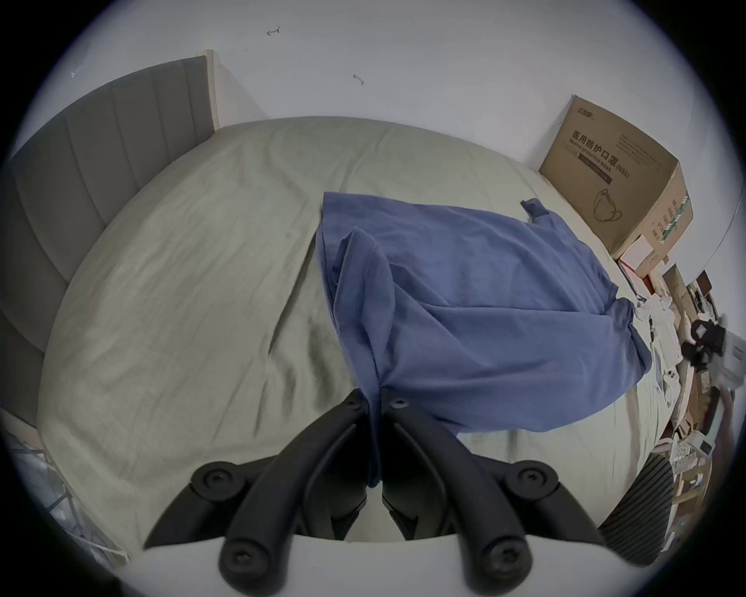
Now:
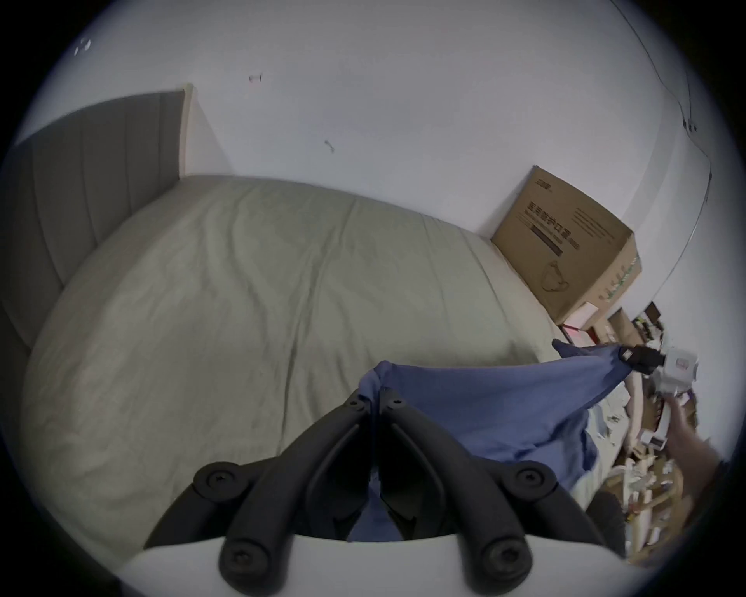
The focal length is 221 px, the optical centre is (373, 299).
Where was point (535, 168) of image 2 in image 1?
[575, 98]
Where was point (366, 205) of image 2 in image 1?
[403, 129]
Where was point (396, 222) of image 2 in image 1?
[435, 141]
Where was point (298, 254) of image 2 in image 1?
[333, 157]
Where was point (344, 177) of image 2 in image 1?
[377, 107]
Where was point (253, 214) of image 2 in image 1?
[288, 138]
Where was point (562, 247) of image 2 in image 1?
[611, 174]
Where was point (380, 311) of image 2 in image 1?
[419, 195]
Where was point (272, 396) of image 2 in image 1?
[294, 252]
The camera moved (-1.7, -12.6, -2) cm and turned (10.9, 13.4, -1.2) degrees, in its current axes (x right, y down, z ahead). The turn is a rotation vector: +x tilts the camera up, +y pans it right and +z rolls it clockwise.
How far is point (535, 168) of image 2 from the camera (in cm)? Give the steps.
In image 1: (575, 98)
Lens distortion: too large to triangulate
Estimated depth: about 78.3 cm
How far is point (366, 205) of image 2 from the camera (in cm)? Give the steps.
In image 1: (403, 129)
Lens distortion: too large to triangulate
Estimated depth: about 75.4 cm
